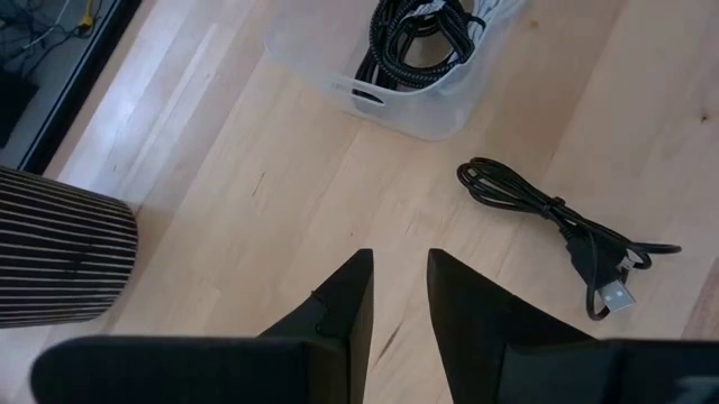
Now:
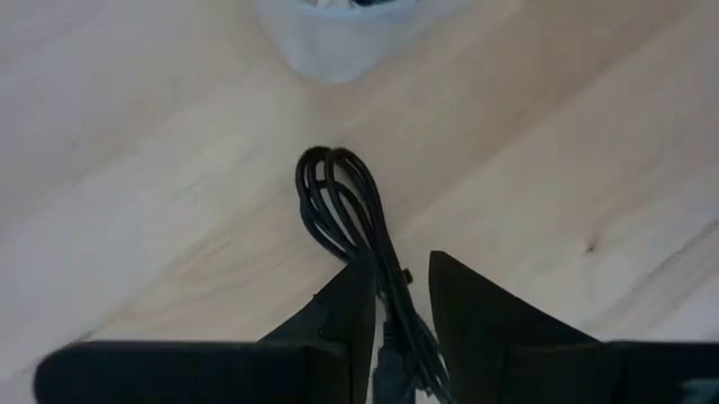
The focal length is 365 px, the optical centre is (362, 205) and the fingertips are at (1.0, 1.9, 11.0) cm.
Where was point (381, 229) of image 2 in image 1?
[526, 184]
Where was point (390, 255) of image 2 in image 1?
[540, 194]
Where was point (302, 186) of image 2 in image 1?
[466, 182]
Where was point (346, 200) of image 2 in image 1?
[498, 179]
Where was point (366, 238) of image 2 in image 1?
[520, 193]
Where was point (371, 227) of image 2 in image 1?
[520, 185]
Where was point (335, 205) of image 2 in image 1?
[494, 183]
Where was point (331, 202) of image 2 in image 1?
[490, 182]
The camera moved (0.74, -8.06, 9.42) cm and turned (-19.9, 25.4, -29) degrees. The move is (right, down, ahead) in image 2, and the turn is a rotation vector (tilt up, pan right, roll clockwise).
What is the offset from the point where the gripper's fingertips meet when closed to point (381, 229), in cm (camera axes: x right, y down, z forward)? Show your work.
In image 1: (526, 184)
Lens distortion: small
With the camera's turn undone = (526, 184) rotated by (19.9, -25.4, 29) degrees = (384, 103)
Shift in y = 103 − 229 = -126 px
Pixels from centre = 103 − 205 = -102 px
Depth = (focal length × move down − pixels from centre × move ahead) ÷ shift = (365 × (-8.06) − (-102) × 9.42) ÷ (-126) = (-2941.9 − (-960.84)) ÷ (-126) = -1981.06 ÷ (-126) = 15.7 cm
Right of the camera = (x − centre x) × depth ÷ focal length = (381 − 362) × 15.7 ÷ 365 = 0.8 cm
Down from the camera = (y − centre y) × depth ÷ focal length = (229 − 205) × 15.7 ÷ 365 = 1.0 cm
Offset = (right, down, depth) − fingertips = (0.8, 1.0, 15.7) − (1.0, 1.9, 11.0) = (-0.2, -0.9, 4.7) cm
Between the fingers? no
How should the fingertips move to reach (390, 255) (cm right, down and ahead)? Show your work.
In image 1: (540, 194)
Lens distortion: small
With the camera's turn undone = (540, 194) rotated by (19.9, -25.4, 29) degrees = (389, 118)
Shift in y = 118 − 255 = -137 px
Pixels from centre = 118 − 205 = -87 px
Depth = (focal length × move down − pixels from centre × move ahead) ÷ shift = (365 × (-8.06) − (-87) × 9.42) ÷ (-137) = (-2941.9 − (-819.54)) ÷ (-137) = -2122.36 ÷ (-137) = 15.5 cm
Right of the camera = (x − centre x) × depth ÷ focal length = (390 − 362) × 15.5 ÷ 365 = 1.2 cm
Down from the camera = (y − centre y) × depth ÷ focal length = (255 − 205) × 15.5 ÷ 365 = 2.1 cm
Offset = (right, down, depth) − fingertips = (1.2, 2.1, 15.5) − (1.0, 1.9, 11.0) = (0.2, 0.2, 4.5) cm
Between the fingers? no
